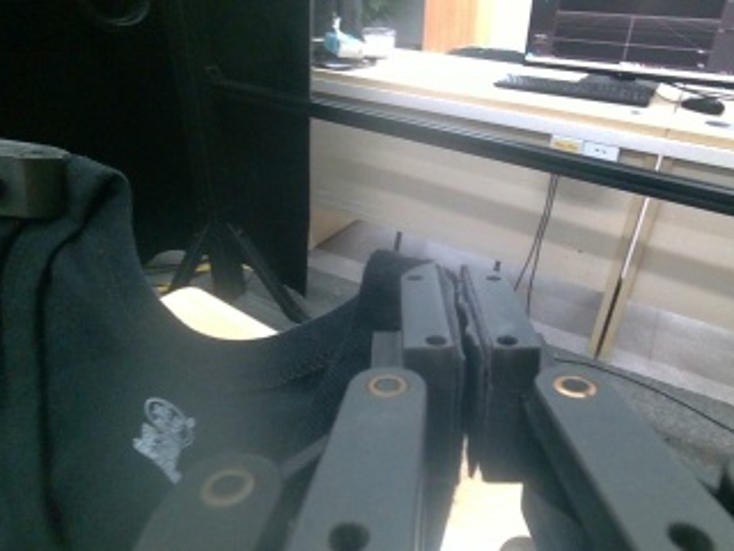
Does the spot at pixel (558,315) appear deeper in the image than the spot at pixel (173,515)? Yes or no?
Yes
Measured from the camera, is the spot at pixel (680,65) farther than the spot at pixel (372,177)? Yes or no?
No
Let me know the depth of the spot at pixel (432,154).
1.50 m
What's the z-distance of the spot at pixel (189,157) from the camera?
1.50 m
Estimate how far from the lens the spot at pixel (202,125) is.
1.39 m
